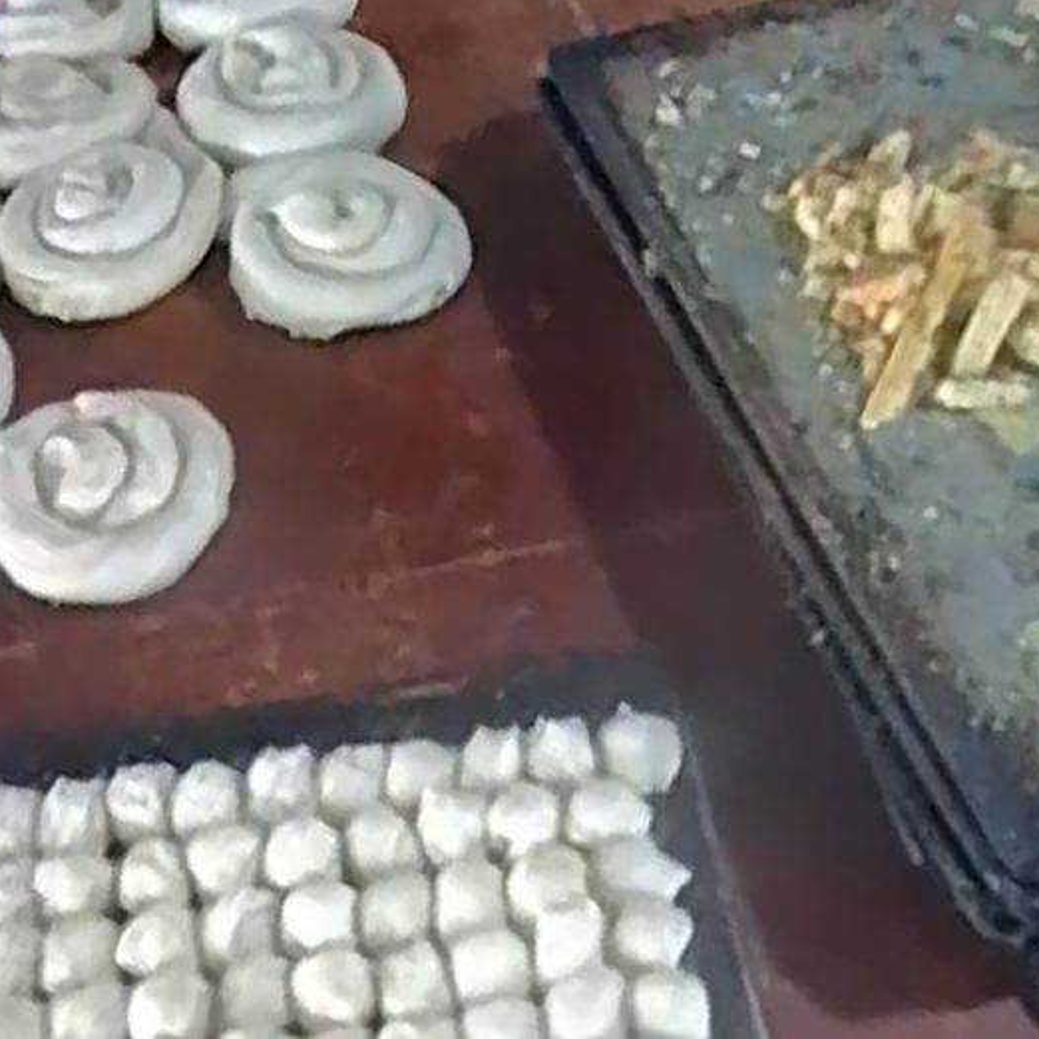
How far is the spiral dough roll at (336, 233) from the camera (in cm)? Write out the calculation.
Edges: (228, 249), (472, 249)
True span ~ 12.0 cm
Apparent span = 472 - 228 = 244 px
Focal length ~ 1490 px
Distance = focal length * true span / apparent span = 1490 * 12.0 / 244 = 73.3 cm
